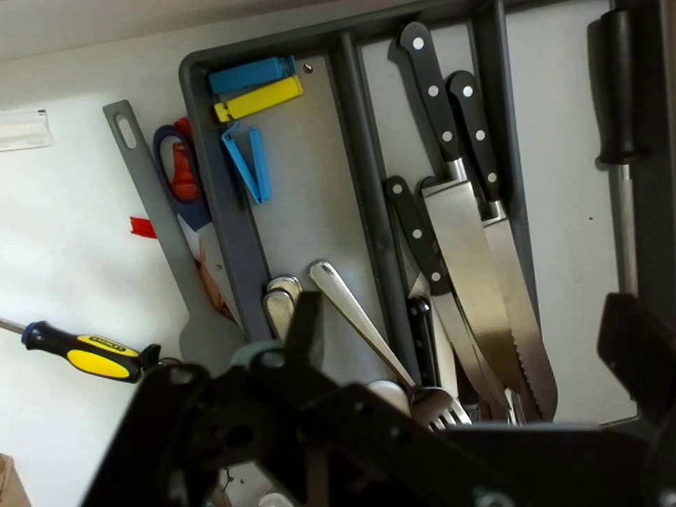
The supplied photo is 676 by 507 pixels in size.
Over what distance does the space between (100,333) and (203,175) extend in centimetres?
18.2

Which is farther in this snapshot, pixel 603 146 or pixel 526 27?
pixel 603 146

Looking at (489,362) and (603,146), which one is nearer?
(603,146)

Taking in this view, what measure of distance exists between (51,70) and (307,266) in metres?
0.234

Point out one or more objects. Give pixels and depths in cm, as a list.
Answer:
- closed blue clip (251, 75): 35.8 cm
- screwdriver (98, 356): 42.2 cm
- grey spatula (146, 177): 39.4 cm

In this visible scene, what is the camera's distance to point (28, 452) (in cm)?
47.4

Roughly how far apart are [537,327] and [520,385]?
0.055m

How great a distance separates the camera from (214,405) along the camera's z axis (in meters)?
0.110

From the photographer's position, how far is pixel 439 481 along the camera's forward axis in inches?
2.83

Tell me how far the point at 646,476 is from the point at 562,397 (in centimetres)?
44.1

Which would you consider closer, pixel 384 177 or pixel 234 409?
pixel 234 409

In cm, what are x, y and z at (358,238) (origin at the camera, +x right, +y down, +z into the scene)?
(1.7, -1.2, 42.0)

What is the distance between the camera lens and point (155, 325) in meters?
0.442

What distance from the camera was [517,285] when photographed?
16.50 inches

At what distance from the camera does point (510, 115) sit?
36.8 cm

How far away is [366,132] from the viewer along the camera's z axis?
36.7cm

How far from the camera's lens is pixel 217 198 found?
0.367m

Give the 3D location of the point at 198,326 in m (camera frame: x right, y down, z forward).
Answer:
(-0.114, 0.060, 0.431)
